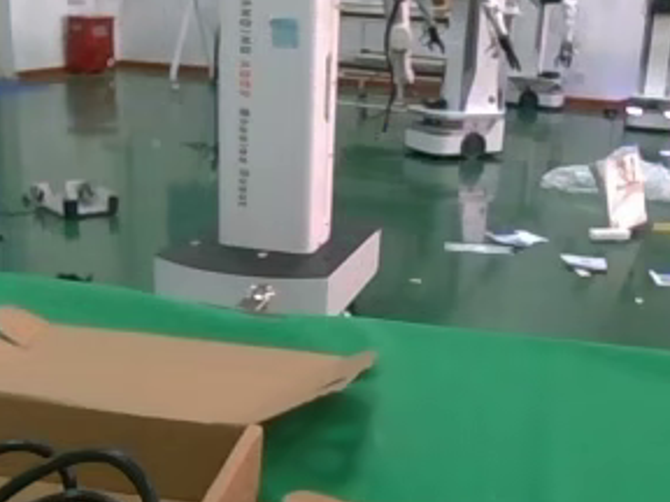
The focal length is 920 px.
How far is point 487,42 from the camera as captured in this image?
5.757 metres

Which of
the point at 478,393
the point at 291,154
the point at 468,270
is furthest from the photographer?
the point at 468,270

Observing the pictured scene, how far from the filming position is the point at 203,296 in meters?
2.553

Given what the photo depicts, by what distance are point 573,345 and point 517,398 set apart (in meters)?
0.129

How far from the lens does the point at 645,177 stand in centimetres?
489.1

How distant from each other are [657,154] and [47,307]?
17.838ft

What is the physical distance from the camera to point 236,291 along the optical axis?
8.226ft

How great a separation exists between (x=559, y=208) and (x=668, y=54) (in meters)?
2.311

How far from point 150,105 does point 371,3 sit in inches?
75.65

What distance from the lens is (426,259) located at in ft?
12.169

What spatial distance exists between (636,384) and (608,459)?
133mm

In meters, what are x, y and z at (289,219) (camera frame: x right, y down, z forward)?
(-0.125, -0.088, 2.680)

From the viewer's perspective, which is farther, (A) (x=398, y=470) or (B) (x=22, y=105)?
(B) (x=22, y=105)

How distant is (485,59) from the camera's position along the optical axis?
5775 millimetres

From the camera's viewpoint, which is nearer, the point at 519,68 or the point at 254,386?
the point at 254,386

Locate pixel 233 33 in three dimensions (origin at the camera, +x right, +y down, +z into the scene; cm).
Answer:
(-27.0, -59.1, 258.0)

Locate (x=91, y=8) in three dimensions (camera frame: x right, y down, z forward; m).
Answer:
(-1.863, -1.873, 7.414)

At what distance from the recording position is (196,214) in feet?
13.914

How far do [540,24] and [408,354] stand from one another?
6158 mm

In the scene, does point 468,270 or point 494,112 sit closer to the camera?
point 468,270

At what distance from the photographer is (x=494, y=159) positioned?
5.765 metres

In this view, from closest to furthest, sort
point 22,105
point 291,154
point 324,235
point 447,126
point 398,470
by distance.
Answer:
point 398,470
point 291,154
point 324,235
point 447,126
point 22,105

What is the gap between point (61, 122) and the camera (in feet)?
20.442
